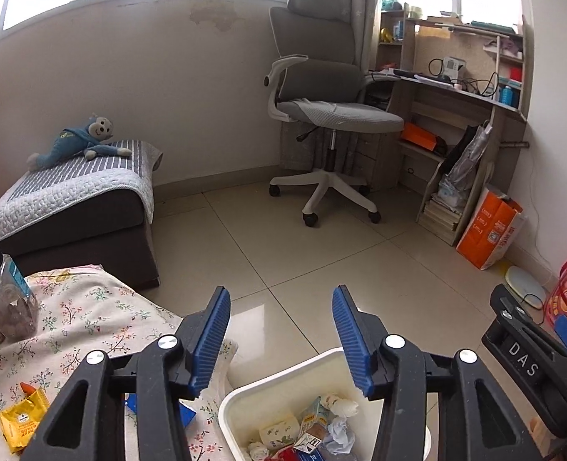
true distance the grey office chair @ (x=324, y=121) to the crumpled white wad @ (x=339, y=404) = 32.5 inches
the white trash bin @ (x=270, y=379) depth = 11.4 inches
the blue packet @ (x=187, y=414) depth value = 8.8 inches
